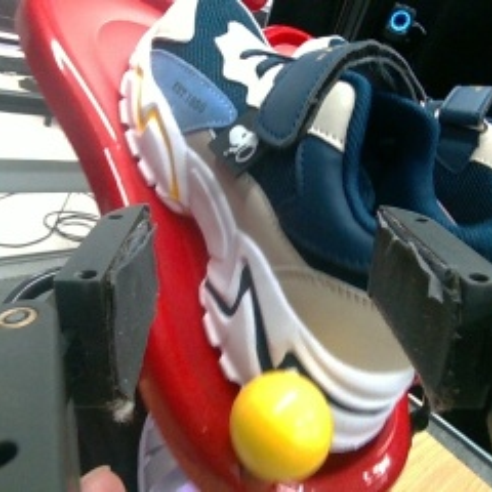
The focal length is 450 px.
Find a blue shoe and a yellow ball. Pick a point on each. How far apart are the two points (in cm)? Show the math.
Blue shoe: pixel (247, 117), depth ≈ 17.3 cm
Yellow ball: pixel (279, 415), depth ≈ 13.2 cm
Difference in the image plane ≈ 10.1 cm
Depth difference = 17.3 - 13.2 = 4.1 cm
Straight-line distance = sqrt(difference in the image plane^2 + depth difference^2) = sqrt(10.1^2 + 4.1^2) = 10.9 cm
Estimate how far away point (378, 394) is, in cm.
15.8
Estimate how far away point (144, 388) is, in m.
0.155
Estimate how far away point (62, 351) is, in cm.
6.8
